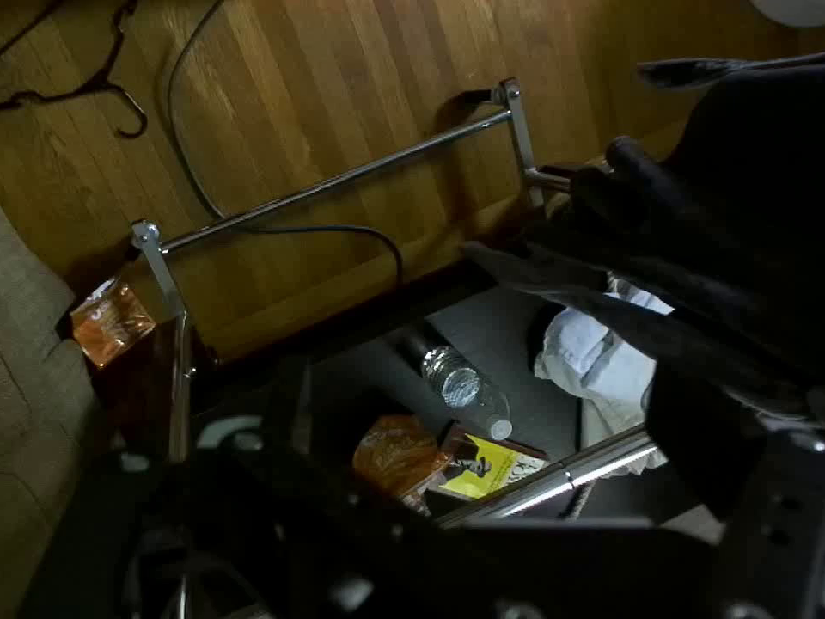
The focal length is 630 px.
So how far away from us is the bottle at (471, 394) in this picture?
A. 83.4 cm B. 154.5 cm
A.
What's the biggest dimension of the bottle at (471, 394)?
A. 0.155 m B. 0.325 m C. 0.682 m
A.
